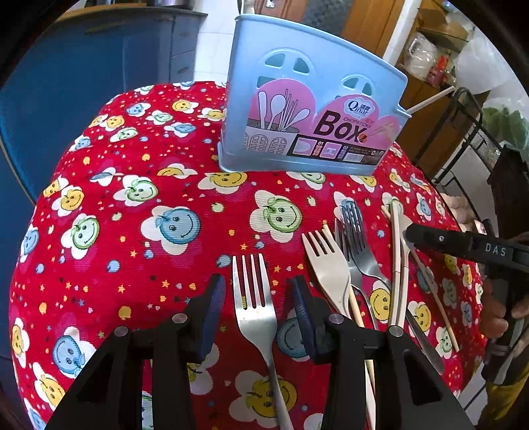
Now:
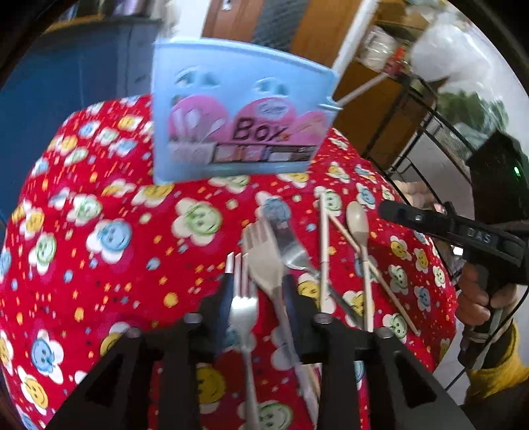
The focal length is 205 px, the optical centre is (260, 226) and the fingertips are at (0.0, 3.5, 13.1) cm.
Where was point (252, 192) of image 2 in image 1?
[329, 191]
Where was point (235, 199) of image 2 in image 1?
[313, 196]
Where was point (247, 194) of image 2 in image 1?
[324, 192]
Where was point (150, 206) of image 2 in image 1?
[222, 194]
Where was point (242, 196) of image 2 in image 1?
[320, 194]
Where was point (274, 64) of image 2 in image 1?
[363, 62]
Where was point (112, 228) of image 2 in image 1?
[175, 214]
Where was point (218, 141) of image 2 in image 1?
[298, 133]
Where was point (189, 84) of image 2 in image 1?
[277, 66]
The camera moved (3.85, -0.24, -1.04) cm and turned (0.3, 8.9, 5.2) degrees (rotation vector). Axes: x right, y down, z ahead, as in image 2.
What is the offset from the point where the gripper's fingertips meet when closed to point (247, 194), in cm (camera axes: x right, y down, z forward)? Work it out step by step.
Same point in image 1: (324, 192)
Lens distortion: too large to triangulate
Estimated depth ≈ 18.8 cm
Right of the camera = (x - centre x) · depth / focal length = (247 - 260) · 18.8 / 205 = -1.2 cm
Down from the camera = (y - centre y) · depth / focal length = (194 - 226) · 18.8 / 205 = -2.9 cm
From the fingertips = (right, down, depth) - fingertips = (-1.2, -2.9, 18.8) - (0.0, 3.5, 13.1) = (-1.2, -6.4, 5.7) cm
Between the fingers? no
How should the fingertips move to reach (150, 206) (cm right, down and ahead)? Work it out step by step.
Same point in image 1: (222, 194)
Lens distortion: too large to triangulate
Estimated depth ≈ 15.1 cm
Right of the camera ≈ -9.1 cm
Down from the camera ≈ -1.7 cm
From the fingertips = (right, down, depth) - fingertips = (-9.1, -1.7, 15.1) - (0.0, 3.5, 13.1) = (-9.1, -5.2, 2.0) cm
Between the fingers? no
